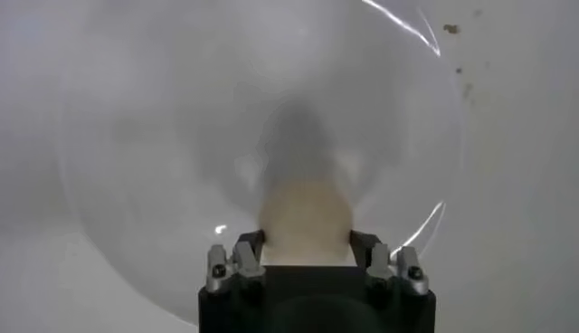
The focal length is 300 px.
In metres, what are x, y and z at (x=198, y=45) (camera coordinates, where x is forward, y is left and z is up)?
(0.241, 0.077, 0.099)

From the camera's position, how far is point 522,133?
0.279 metres

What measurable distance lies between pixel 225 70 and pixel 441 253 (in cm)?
25.3

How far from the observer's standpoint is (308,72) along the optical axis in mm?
253

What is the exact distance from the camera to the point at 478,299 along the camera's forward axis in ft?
0.915

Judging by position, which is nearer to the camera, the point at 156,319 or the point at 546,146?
the point at 156,319

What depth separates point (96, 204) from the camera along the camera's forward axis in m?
0.237

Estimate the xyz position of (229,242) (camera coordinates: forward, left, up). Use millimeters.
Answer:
(250, 54, -63)

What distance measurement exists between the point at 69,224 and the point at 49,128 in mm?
78

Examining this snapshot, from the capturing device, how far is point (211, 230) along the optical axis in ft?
0.816

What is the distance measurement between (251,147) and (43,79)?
0.171m

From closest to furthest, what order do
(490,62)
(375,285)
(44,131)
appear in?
(375,285) → (44,131) → (490,62)

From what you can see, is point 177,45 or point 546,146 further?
point 546,146

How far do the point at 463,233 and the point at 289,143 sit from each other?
0.183m

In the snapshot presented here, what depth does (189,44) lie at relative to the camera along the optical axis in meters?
0.239

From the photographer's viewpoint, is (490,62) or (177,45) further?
(490,62)

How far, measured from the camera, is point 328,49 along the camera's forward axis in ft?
0.835

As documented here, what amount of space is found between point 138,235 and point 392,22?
0.923ft

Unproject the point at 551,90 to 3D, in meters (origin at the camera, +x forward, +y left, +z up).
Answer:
(0.281, -0.248, 0.073)

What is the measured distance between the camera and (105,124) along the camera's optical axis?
234mm

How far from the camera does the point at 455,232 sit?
0.274m

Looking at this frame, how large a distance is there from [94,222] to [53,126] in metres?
0.083

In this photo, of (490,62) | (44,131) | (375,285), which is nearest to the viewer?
(375,285)
